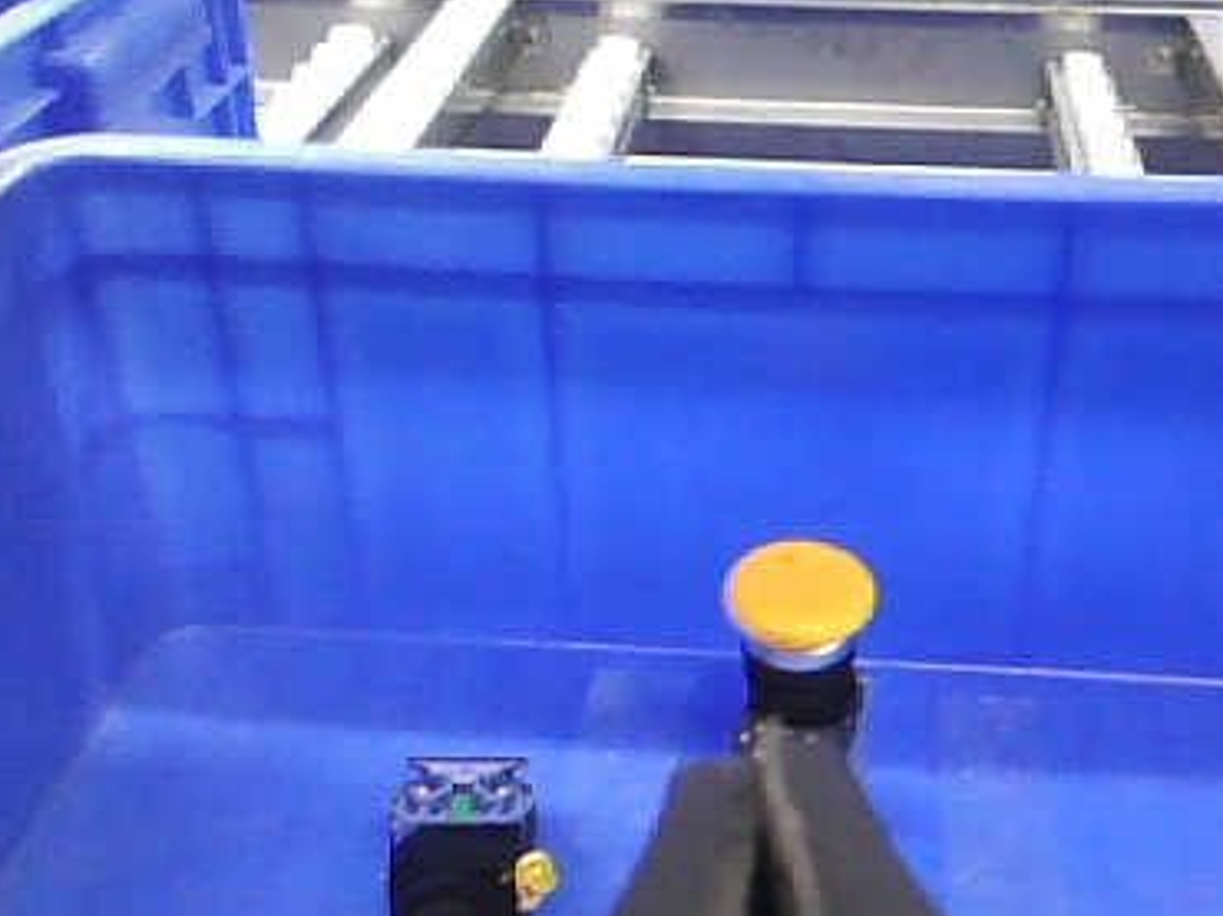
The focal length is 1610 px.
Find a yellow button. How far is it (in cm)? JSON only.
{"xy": [801, 596], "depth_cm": 39.5}
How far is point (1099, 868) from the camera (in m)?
0.416
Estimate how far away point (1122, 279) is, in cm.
41.4
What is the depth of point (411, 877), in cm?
37.9
